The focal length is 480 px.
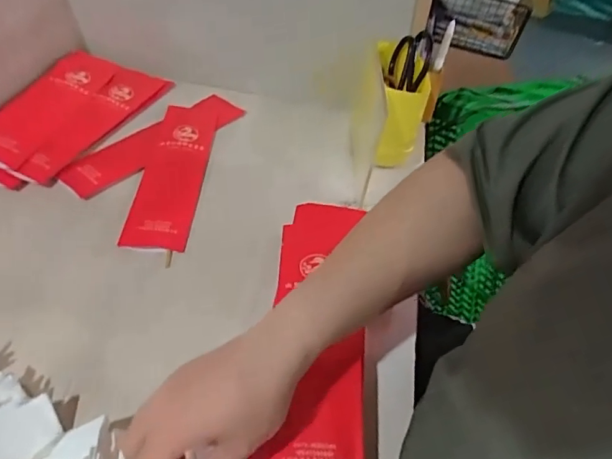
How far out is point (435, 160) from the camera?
1.279ft

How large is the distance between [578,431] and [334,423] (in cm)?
19.4

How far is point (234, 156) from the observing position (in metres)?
0.668

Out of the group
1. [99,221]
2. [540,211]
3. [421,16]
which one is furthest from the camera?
[421,16]

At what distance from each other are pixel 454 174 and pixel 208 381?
0.771 ft

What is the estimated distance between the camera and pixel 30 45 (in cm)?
76.2

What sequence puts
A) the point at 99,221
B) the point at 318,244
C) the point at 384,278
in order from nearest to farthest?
the point at 384,278
the point at 318,244
the point at 99,221

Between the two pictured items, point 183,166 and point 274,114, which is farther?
point 274,114

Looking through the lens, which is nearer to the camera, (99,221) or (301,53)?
(99,221)

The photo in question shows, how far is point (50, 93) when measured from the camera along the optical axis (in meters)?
0.683

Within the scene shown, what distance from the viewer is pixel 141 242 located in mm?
547

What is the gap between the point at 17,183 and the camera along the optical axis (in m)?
0.596

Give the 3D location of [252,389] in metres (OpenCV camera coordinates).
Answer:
(-0.035, 0.104, 0.315)

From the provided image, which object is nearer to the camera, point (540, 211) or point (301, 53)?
point (540, 211)

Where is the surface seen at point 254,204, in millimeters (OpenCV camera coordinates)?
(-65, -32, 609)

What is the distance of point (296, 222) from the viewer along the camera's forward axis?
53.7cm

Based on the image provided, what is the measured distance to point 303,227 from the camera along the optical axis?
529 mm

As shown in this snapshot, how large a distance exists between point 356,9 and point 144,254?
42.0 centimetres

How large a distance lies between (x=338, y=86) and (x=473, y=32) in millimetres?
235

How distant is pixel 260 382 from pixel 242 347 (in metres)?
0.028

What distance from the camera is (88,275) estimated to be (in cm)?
52.5

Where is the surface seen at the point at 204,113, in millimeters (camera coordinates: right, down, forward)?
(-153, -175, 729)

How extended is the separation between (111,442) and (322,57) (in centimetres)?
54.0
